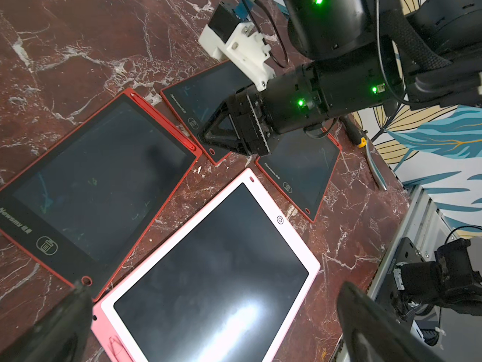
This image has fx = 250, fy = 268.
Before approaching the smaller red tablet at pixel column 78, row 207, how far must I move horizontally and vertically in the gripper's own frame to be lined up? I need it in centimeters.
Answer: 15.2 cm left and 8.9 cm down
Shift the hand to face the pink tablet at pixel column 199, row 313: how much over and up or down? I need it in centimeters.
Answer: 1.8 cm left and 19.9 cm down
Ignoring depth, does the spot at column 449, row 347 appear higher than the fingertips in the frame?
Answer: no
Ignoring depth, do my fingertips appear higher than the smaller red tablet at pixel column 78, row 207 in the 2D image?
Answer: no
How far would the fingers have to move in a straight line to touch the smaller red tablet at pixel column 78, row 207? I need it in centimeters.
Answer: approx. 23.7 cm
